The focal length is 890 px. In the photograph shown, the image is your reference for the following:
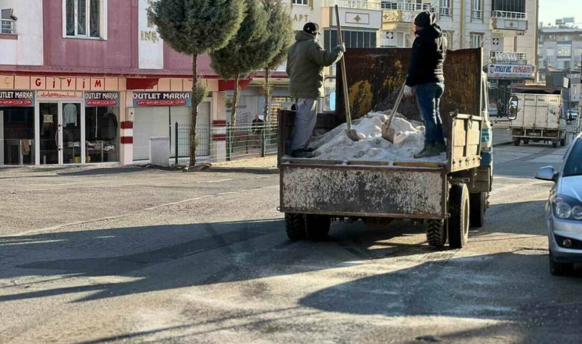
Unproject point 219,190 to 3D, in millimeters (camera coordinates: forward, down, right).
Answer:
(18328, 378, -1483)

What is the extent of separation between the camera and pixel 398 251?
34.7ft

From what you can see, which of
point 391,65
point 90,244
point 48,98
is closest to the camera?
point 90,244

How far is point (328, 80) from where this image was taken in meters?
44.2

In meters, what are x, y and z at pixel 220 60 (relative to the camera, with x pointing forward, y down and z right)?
(29.53, -3.71, -2.34)

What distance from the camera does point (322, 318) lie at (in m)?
7.14

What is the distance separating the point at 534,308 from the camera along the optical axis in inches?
299

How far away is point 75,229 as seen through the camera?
482 inches

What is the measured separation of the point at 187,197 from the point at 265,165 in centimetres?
957

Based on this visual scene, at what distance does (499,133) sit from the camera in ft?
179

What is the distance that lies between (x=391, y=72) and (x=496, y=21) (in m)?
56.7

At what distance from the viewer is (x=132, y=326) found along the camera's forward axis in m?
6.85

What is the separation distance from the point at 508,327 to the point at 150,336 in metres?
2.76

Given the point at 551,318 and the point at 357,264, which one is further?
the point at 357,264

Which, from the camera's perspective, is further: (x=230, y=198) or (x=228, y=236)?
(x=230, y=198)

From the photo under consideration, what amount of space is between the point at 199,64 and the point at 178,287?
23.6 metres

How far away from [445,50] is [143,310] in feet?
18.4

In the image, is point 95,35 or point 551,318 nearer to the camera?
point 551,318

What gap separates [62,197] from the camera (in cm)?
1634

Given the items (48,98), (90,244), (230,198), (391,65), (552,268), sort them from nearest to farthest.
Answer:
(552,268), (90,244), (391,65), (230,198), (48,98)

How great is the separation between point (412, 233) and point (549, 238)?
10.9 feet

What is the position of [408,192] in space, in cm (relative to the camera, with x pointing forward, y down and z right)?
(998, 24, 132)

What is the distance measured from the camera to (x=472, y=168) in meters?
11.7
